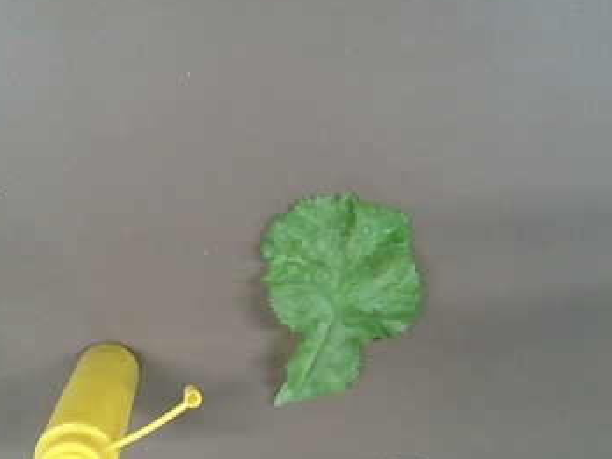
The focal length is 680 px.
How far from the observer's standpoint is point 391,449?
1.797 ft

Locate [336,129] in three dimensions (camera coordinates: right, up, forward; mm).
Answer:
(21, 72, 495)

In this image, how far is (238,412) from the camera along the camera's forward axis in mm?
529

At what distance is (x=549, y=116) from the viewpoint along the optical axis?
50.9cm

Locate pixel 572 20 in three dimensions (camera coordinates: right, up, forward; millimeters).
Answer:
(186, 147, 497)

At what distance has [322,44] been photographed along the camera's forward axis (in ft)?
1.582

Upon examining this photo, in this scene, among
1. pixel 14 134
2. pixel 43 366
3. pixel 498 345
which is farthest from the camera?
pixel 498 345

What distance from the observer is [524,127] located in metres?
0.509

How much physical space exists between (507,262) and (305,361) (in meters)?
0.169

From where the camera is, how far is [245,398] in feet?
1.730

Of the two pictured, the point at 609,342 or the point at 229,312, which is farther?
the point at 609,342

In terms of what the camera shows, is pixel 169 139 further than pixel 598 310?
No

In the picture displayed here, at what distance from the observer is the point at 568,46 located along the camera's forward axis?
1.643ft

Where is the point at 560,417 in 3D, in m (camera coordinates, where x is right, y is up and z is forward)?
(0.198, -0.148, 0.556)

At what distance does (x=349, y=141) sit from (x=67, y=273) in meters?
0.229

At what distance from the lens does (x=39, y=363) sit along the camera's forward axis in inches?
19.85

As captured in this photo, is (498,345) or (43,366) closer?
(43,366)

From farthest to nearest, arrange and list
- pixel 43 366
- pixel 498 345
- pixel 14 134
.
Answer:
pixel 498 345, pixel 43 366, pixel 14 134

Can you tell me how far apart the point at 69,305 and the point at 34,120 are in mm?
139

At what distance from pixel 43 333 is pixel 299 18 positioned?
0.300 metres

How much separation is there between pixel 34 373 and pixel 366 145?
30.5cm

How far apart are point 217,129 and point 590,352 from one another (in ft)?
1.095

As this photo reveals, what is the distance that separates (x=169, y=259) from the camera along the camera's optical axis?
500 millimetres
